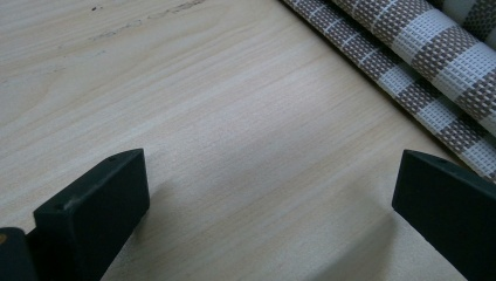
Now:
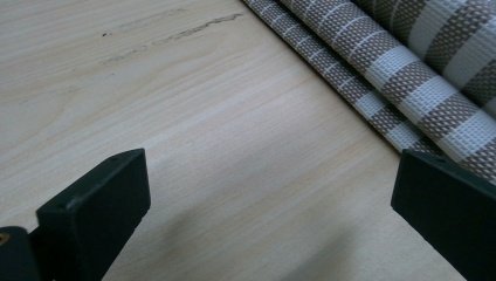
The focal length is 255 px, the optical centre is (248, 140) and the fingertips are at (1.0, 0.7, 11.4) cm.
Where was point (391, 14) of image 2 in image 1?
out of view
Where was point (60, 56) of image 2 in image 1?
[44, 33]
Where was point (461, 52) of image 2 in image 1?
out of view
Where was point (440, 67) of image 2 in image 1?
[484, 32]
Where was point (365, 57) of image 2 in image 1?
[393, 24]
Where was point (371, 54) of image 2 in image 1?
[400, 19]
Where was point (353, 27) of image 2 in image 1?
out of view
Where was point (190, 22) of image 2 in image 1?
out of view
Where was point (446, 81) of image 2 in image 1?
[493, 47]
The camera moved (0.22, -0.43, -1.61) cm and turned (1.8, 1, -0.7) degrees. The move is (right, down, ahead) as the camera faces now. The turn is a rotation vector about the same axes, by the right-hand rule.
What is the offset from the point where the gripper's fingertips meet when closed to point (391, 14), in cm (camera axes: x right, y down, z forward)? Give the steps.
Match in image 1: out of view, so can't triangulate
Estimated depth ≈ 12.8 cm
Right of the camera = (x - centre x) * depth / focal length = (391 - 248) * 12.8 / 255 = 7.2 cm
Down from the camera = (y - centre y) * depth / focal length = (14 - 140) * 12.8 / 255 = -6.3 cm
From the fingertips = (right, down, depth) - fingertips = (7.2, -6.3, 12.8) - (1.0, 0.7, 11.4) = (6.2, -7.0, 1.4) cm
Between the fingers? no
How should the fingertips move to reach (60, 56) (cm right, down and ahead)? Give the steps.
Match in image 1: (44, 33)
Lens distortion: small
Corrected for the turn = (44, 33) rotated by (-1.8, -1, 0.7) degrees = (41, 38)
Disparity in x = 41 - 60 = -19 px
Pixels from centre = 41 - 248 = -207 px
Depth = (focal length * move right - pixels from centre * move ahead) / disparity = (255 * 0.22 - (-207) * (-1.61)) / (-19) = (56.1 - 333.27) / (-19) = -277.17 / (-19) = 14.6 cm
Right of the camera ≈ -10.9 cm
Down from the camera ≈ -4.9 cm
From the fingertips = (right, down, depth) - fingertips = (-10.9, -4.9, 14.6) - (1.0, 0.7, 11.4) = (-11.9, -5.6, 3.2) cm
Between the fingers? no
